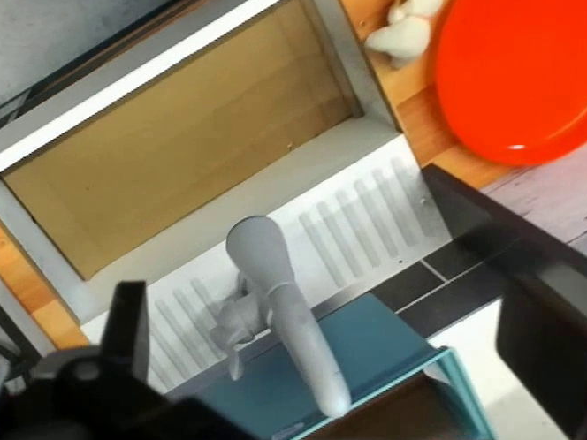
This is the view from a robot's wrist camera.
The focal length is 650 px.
Query: Is the tap at [301, 328] set back farther from the camera than the point at [270, 192]? Return JSON.
Result: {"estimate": false}
Query: In this picture, how far from the camera is the point at [436, 78] (cm)? No need to be exact. Return JSON.
Result: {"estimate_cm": 54}
Query: Do you think the point at [69, 44] or the point at [294, 230] is closer to the camera? Return JSON.
Result: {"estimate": "point at [294, 230]"}
Query: What's the distance from my viewpoint to the point at [484, 429] (cm)? No need to be exact. Return JSON.
Result: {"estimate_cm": 49}
Query: does the camera sit more than 26cm from the point at [175, 289]
Return JSON.
Result: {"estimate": true}
Query: Could you work out the distance between the point at [294, 230] and the tap at [301, 328] (cm)? No need to be exact. Return JSON.
Result: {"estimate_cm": 21}
Query: What's the as-the-crow-flies distance from the point at [270, 192] to the point at [436, 78] (cm)? No need to be exact. Return JSON.
Result: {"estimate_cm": 17}
Query: Depth reading at the point at [463, 314] (cm)? No need to be exact. Return JSON.
Result: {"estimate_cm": 53}
